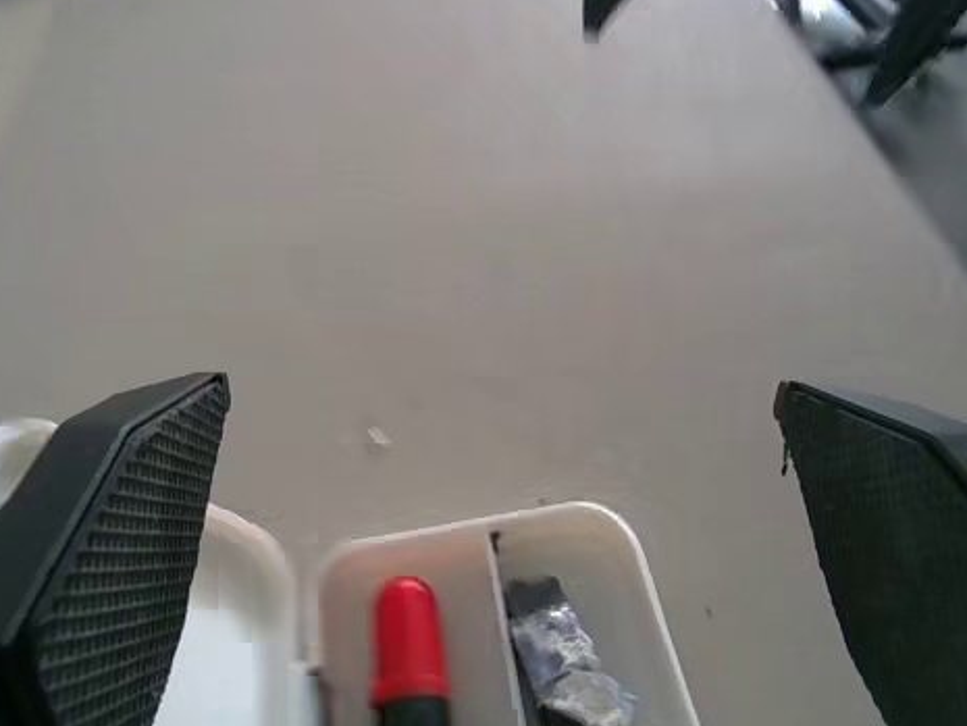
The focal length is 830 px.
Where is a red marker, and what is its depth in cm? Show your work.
Location: (404, 679)
Opposite edges: (377, 712), (448, 708)
Apparent size = sqrt((448 - 377)^2 + (712 - 708)^2) = 71 px
Physical size ≈ 1.7 cm
Distance = focal length * physical size / apparent size = 830 * 1.7 / 71 = 19.9 cm
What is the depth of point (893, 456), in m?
0.079
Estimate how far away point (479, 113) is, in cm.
39.4
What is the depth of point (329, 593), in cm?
22.7
